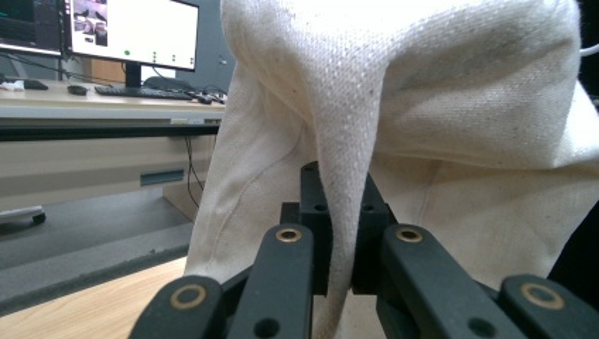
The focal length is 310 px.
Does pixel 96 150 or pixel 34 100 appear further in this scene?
pixel 96 150

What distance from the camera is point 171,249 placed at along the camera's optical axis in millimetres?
1515

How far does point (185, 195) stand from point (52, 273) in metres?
0.715

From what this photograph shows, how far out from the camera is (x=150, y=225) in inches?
66.82

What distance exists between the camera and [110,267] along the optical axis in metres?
1.325

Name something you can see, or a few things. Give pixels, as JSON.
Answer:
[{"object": "cream hat", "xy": [424, 106]}]

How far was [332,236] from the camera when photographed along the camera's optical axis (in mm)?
82

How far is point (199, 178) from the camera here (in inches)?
63.93

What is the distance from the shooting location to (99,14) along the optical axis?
4.488 feet

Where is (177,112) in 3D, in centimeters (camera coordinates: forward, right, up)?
(134.5, -53.8, 25.3)

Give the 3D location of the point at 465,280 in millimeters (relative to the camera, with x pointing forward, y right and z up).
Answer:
(58, 31, -21)

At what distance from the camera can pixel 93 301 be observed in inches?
17.92

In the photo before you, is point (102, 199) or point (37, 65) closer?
point (37, 65)

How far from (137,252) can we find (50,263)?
1.080 ft

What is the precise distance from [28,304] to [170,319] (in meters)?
1.472

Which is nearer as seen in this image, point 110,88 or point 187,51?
point 110,88

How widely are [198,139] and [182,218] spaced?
1.831ft

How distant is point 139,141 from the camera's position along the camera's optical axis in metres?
1.336
